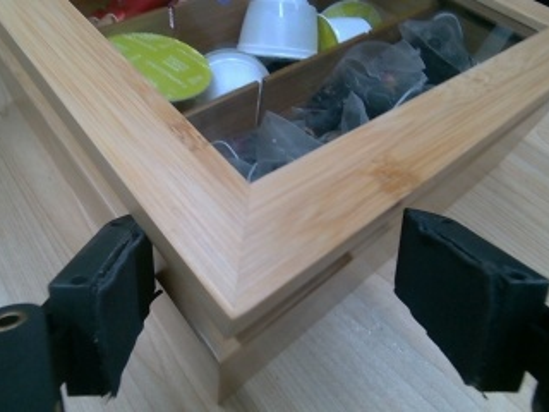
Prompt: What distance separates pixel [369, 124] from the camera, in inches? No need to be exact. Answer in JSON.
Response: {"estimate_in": 4}

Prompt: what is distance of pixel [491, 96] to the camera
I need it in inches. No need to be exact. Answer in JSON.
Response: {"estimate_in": 5}

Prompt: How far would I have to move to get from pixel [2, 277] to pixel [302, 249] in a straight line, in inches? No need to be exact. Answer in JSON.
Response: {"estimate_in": 6}

